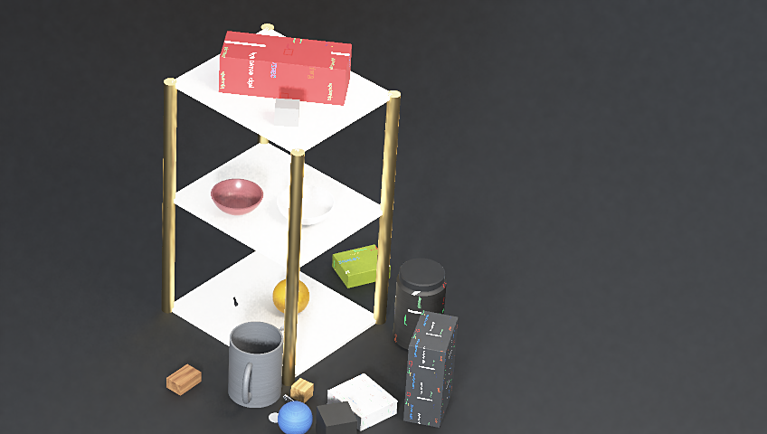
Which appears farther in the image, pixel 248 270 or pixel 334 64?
pixel 248 270

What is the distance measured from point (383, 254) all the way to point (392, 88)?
735 mm

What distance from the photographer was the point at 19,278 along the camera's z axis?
5.31 metres

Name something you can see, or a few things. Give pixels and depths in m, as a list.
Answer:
- bowl (237,196): 5.128 m

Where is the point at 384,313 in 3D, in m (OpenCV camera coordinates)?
(0.002, 0.163, 5.251)

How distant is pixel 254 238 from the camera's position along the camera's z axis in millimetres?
5047

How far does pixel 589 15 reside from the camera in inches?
239.40

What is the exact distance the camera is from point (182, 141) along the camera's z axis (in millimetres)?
5666

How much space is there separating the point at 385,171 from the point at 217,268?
17.37 inches

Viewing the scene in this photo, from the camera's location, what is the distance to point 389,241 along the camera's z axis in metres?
5.16

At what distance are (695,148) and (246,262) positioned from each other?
91.3cm

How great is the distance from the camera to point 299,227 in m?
4.93

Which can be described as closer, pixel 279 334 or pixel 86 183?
pixel 279 334

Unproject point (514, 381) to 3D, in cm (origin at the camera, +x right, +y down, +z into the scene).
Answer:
(21.7, 27.3, 515.8)

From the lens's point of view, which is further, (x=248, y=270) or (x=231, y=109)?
(x=248, y=270)

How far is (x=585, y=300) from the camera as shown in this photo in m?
5.34

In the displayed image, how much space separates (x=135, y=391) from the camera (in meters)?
5.09

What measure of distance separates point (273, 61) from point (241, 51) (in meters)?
0.06
